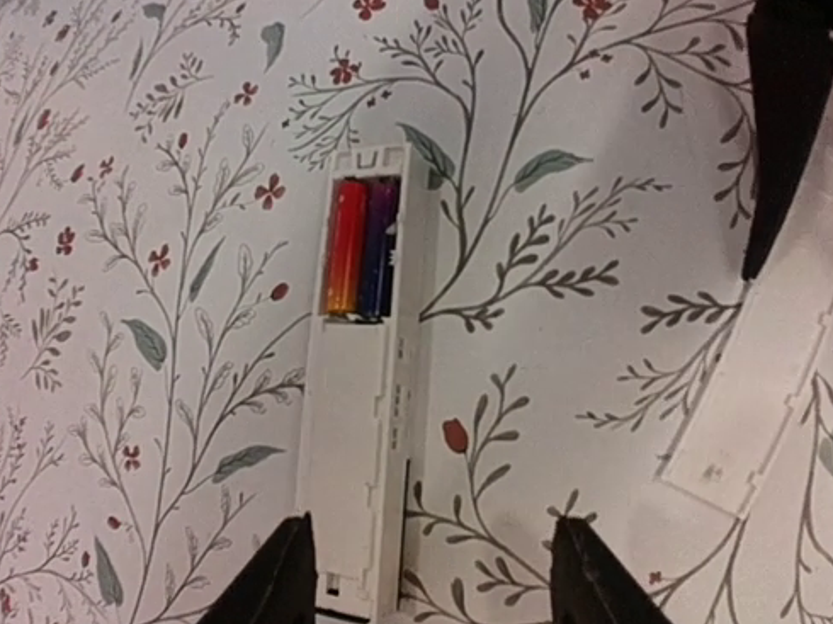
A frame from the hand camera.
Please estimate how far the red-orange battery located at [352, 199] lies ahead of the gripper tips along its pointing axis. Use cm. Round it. The gripper's remaining advance to be level with the red-orange battery located at [352, 199] is 11 cm.
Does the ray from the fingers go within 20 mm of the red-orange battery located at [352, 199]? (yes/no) No
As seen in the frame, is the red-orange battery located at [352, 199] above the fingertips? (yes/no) Yes.
